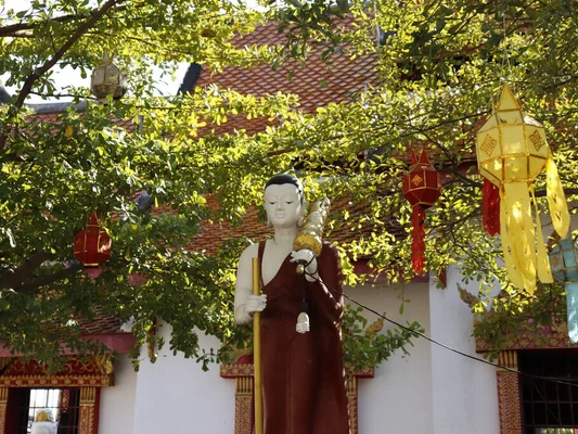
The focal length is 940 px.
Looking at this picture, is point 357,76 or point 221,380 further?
point 357,76

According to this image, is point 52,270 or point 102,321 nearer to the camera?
point 52,270

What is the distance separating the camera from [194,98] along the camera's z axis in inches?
340

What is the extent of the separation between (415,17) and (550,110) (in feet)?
4.53

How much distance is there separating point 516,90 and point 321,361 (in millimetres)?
2993

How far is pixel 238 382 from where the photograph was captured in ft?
35.9

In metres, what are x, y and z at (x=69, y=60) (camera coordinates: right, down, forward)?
(-1.92, -1.38, 8.22)

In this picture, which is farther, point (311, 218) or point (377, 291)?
point (377, 291)

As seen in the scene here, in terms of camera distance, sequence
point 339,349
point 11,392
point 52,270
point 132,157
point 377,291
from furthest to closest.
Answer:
point 11,392, point 377,291, point 52,270, point 132,157, point 339,349

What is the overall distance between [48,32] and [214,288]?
2630 mm

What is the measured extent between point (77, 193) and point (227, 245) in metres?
1.51

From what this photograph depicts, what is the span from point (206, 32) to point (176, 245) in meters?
2.10

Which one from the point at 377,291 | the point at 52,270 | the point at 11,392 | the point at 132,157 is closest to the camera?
the point at 132,157

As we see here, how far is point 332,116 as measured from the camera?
8090 mm

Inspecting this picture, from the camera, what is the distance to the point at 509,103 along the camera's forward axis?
231 inches

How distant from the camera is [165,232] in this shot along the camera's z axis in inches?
320

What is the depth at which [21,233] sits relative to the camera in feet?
27.3

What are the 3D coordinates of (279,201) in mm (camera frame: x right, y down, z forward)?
(-62, -101, 5996)

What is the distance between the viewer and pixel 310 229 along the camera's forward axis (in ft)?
19.1

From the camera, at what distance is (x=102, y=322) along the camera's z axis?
11860 mm

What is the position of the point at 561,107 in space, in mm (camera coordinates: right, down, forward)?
(2286, -915, 7894)

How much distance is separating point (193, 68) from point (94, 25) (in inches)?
243

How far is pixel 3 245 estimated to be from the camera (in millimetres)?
7934
